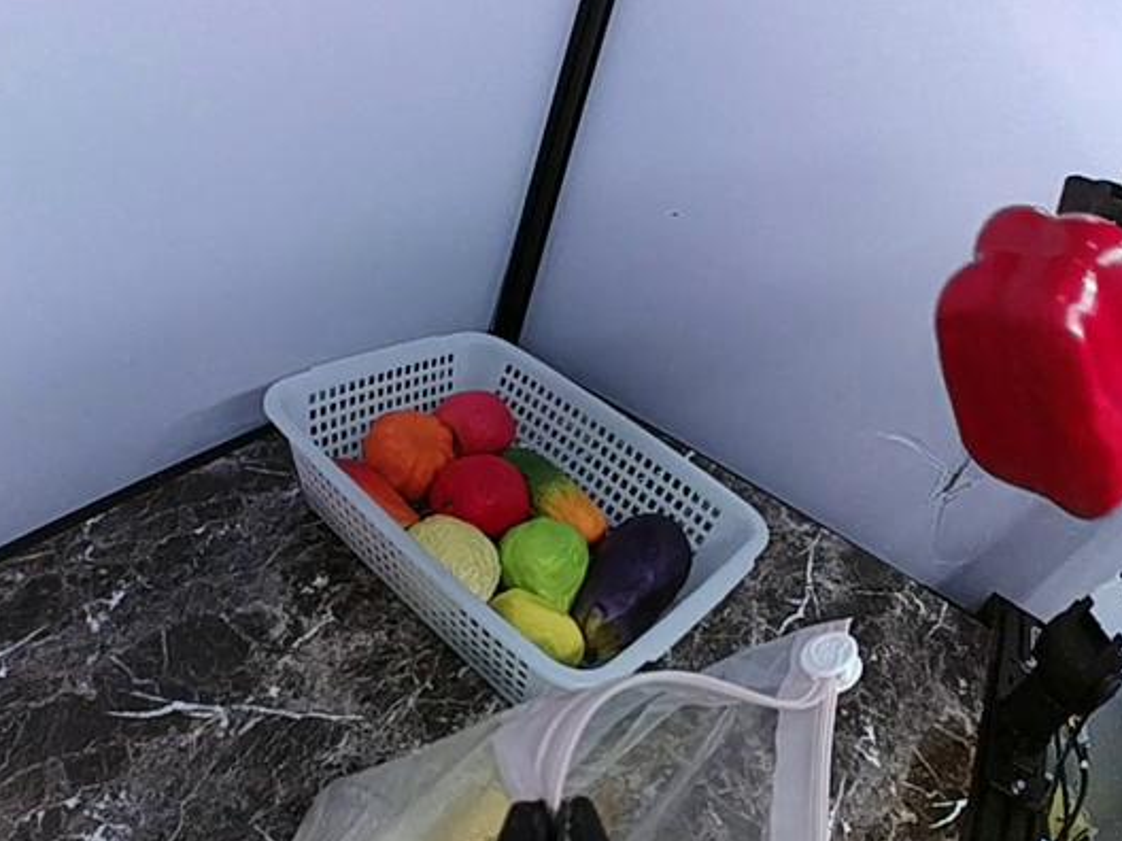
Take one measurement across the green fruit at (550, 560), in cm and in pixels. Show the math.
Actual span ≈ 6.6 cm
Edge pixels: (502, 539), (583, 576)
Span in pixels = √((583 - 502)² + (576 - 539)²) = 89 px
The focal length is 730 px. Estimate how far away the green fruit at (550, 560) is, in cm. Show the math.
Distance from the camera = focal length × actual span / span in pixels = 730 × 6.6 / 89 = 54.1 cm
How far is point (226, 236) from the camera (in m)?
0.552
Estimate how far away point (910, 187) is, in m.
0.659
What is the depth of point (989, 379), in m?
0.153
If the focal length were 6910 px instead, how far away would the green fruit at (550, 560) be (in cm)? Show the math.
Distance from the camera = focal length × actual span / span in pixels = 6910 × 6.6 / 89 = 512.4 cm
